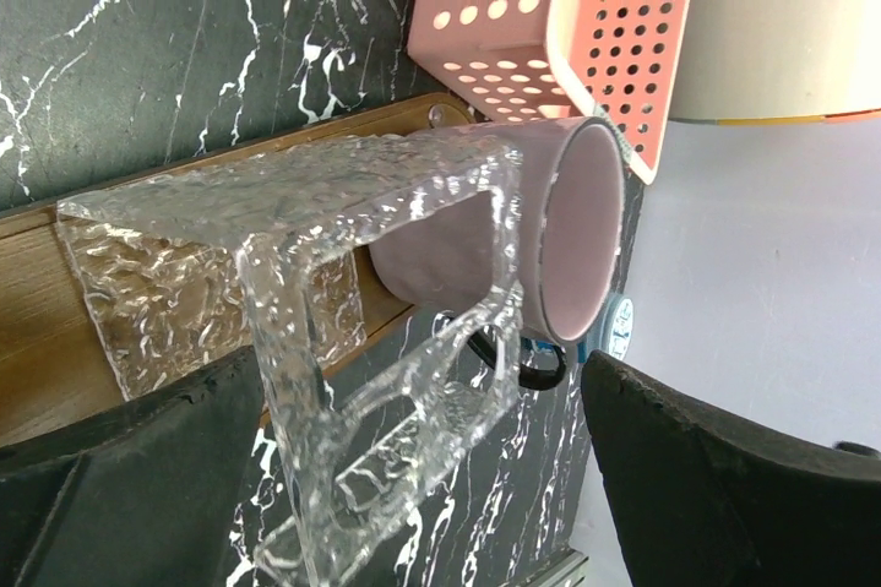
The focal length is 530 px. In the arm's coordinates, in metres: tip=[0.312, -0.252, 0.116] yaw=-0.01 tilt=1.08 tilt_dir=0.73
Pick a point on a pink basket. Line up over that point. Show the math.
Pink basket: at (538, 58)
Where the gripper would land: (421, 362)
Gap right in the picture ~ 0.118 m
Gap up in the picture ~ 0.100 m
Picture right, in the arm's axes = (cos(yaw), sin(yaw)) = (cos(-0.01), sin(-0.01)) = (1.000, -0.010)
Picture up, in the arm's axes = (-sin(yaw), cos(yaw)) = (0.010, 1.000)
Move = gap right * picture right + gap up * picture up = 0.118 * (1.000, -0.010) + 0.100 * (0.010, 1.000) = (0.119, 0.099) m
Goal = tip + move = (0.312, -0.252) + (0.119, 0.099) = (0.431, -0.153) m
Length of the move = sqrt(0.119**2 + 0.099**2) = 0.155 m
Already lined up (within 0.02 m)? 0.155 >= 0.02, so no
